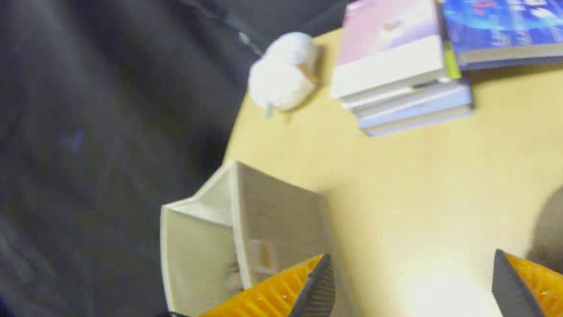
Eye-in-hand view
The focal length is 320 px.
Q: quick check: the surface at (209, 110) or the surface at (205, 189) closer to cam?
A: The surface at (205, 189)
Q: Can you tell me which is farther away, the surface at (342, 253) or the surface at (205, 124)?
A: The surface at (205, 124)
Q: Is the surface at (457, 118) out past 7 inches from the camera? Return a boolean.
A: True
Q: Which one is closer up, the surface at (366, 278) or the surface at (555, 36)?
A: The surface at (555, 36)
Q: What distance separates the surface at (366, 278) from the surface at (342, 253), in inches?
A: 2.2 inches
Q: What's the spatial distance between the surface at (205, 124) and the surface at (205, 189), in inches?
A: 19.8 inches
